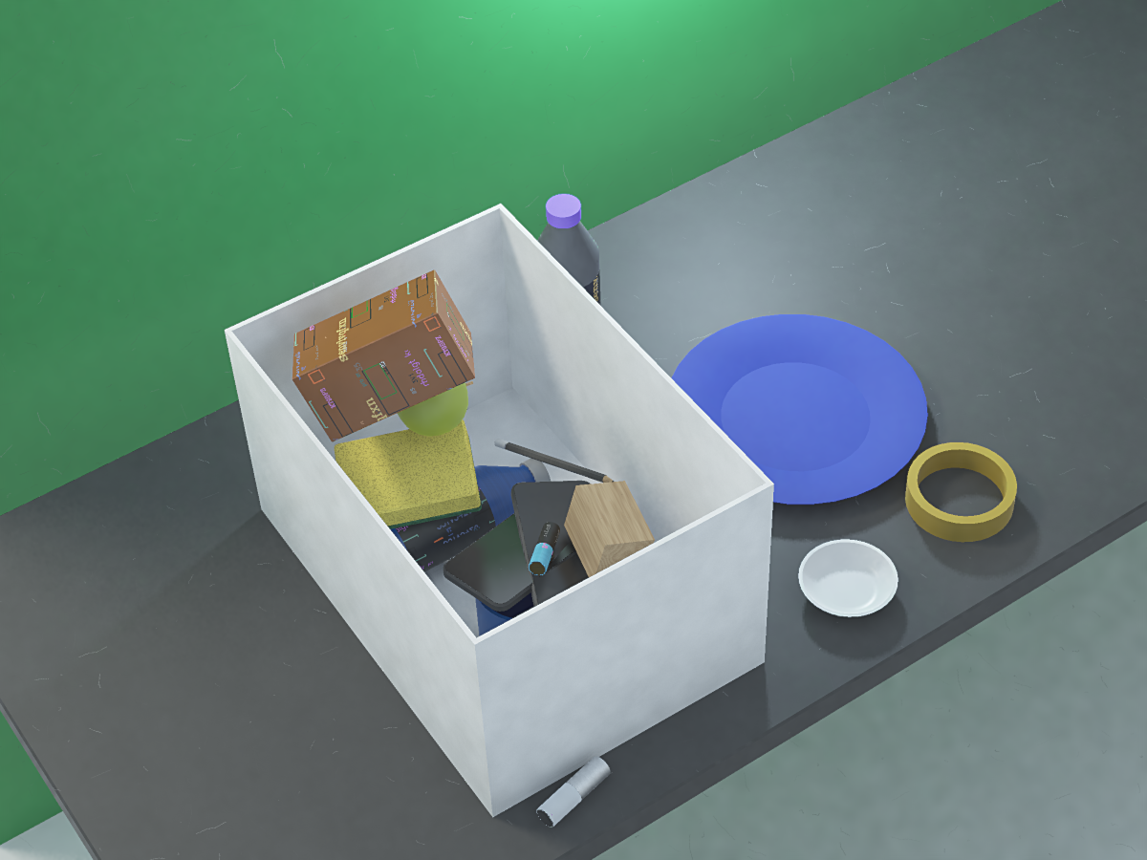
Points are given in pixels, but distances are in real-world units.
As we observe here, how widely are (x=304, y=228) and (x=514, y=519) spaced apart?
46.5 cm

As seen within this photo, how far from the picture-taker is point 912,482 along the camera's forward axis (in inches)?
74.93

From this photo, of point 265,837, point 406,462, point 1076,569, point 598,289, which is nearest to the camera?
point 265,837

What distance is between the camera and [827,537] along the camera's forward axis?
1896 millimetres

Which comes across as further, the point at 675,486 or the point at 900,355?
the point at 900,355

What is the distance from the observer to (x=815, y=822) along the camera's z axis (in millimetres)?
2423

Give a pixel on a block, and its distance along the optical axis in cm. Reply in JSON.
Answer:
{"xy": [605, 525], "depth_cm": 173.0}

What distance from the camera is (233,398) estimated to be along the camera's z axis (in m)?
2.213

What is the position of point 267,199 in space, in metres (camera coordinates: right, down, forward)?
(-0.285, -0.215, 2.073)

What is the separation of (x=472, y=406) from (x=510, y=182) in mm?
338

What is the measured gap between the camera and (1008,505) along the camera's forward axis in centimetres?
188.3

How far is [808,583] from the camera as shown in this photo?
1850mm

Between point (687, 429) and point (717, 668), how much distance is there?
19.6cm

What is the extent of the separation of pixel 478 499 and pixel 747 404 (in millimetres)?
305

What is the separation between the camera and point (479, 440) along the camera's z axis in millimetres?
1980

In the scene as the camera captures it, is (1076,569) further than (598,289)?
Yes

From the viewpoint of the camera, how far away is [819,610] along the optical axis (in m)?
1.844

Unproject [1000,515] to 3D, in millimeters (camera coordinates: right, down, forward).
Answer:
(359, 72, 1877)

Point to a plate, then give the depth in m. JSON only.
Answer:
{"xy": [809, 402], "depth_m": 1.997}
